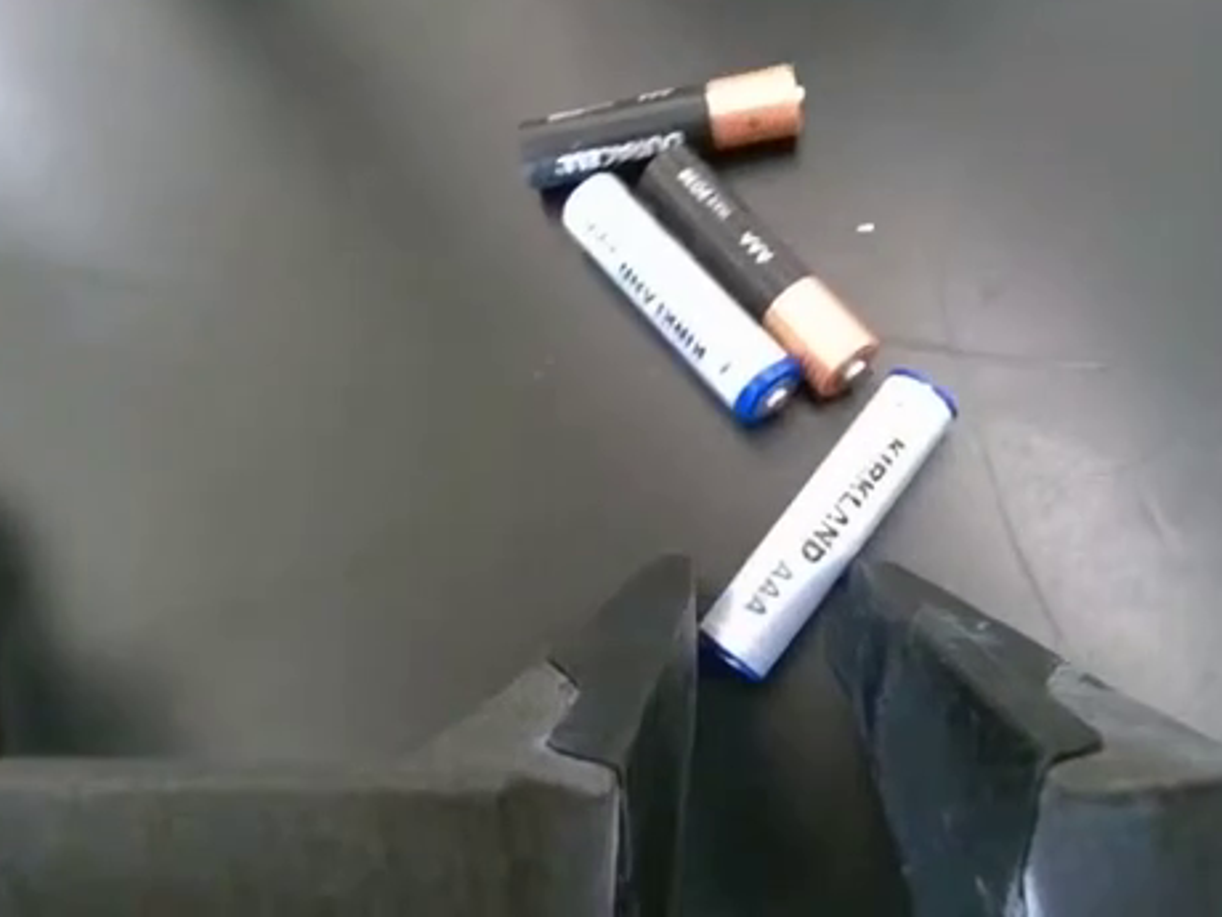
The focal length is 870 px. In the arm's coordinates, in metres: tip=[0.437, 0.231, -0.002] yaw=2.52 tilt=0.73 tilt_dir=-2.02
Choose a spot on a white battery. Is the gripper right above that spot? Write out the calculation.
White battery: at (816, 535)
Going straight down, the gripper lands at: (775, 592)
Offset right in the image ≈ 0.006 m
Offset up in the image ≈ 0.004 m
Image right, in the arm's axes = (cos(yaw), sin(yaw)) = (cos(2.52), sin(2.52)) = (-0.813, 0.582)
Image up, in the arm's axes = (-sin(yaw), cos(yaw)) = (-0.582, -0.813)
Move = offset right × image right + offset up × image up = 0.006 × (-0.813, 0.582) + 0.004 × (-0.582, -0.813) = (-0.007, 0.000) m
Goal = tip + move = (0.437, 0.231) + (-0.007, 0.000) = (0.430, 0.231) m
Length of the move = √((-0.007)² + 0.000²) = 0.007 m
Lined up (within 0.02 m)? 0.007 < 0.02, so yes
